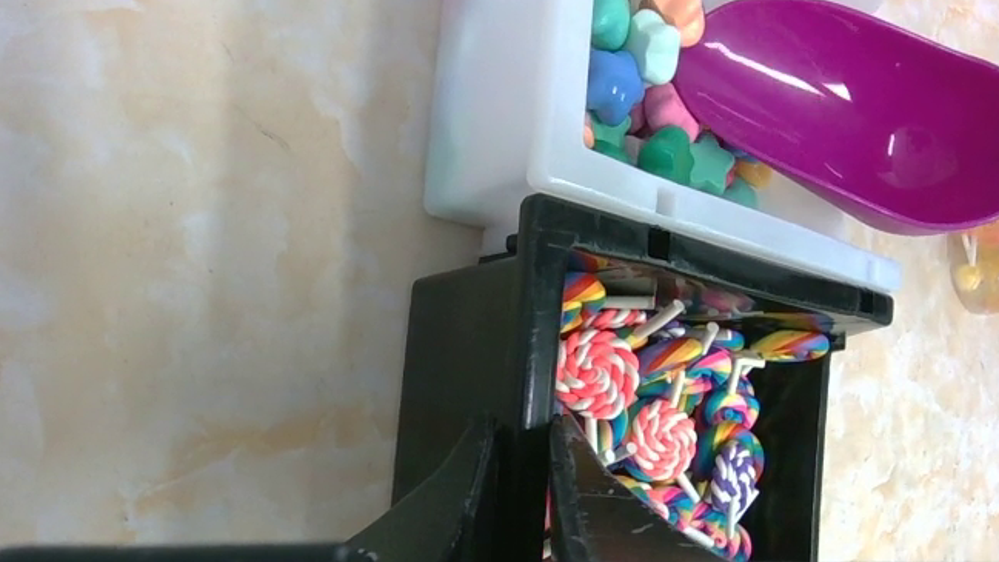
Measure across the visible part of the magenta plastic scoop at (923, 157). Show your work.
Physical size ≈ 6.2 cm
Edges: (894, 231), (964, 54)
Apparent size = sqrt((964 - 894)^2 + (231 - 54)^2) = 190 px
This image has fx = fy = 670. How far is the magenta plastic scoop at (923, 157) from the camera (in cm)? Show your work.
Depth = focal length * physical size / apparent size = 670 * 6.2 / 190 = 21.9 cm
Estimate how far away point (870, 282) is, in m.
0.200
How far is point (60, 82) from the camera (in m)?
0.153
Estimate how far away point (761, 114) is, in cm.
22.5
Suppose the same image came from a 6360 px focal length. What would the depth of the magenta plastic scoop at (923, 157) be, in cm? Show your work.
Depth = focal length * physical size / apparent size = 6360 * 6.2 / 190 = 207.5 cm
